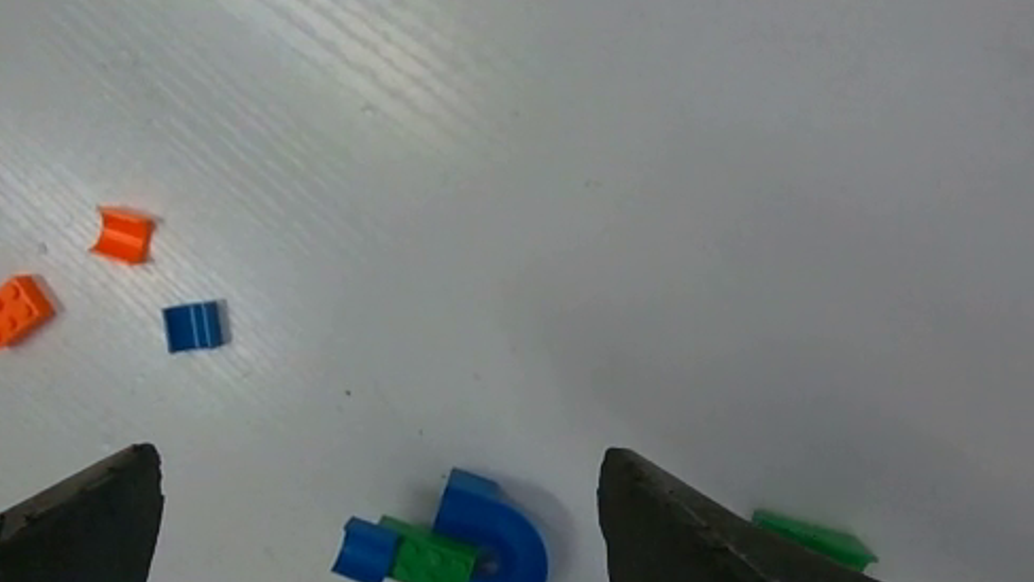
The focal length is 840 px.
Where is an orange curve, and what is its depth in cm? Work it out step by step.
Position in the image: (124, 234)
Opposite edges: (117, 263), (129, 209)
Apparent size = sqrt((129 - 117)^2 + (263 - 209)^2) = 55 px
Real size ≈ 1.8 cm
Depth = focal length * real size / apparent size = 840 * 1.8 / 55 = 27.5 cm
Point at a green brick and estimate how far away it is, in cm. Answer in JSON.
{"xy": [438, 563], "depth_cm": 25.2}
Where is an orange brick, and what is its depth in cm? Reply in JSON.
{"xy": [13, 311], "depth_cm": 28.7}
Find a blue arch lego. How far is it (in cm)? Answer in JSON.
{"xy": [504, 551], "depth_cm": 26.5}
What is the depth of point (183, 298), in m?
0.283
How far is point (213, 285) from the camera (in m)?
0.281
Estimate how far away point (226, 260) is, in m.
0.279
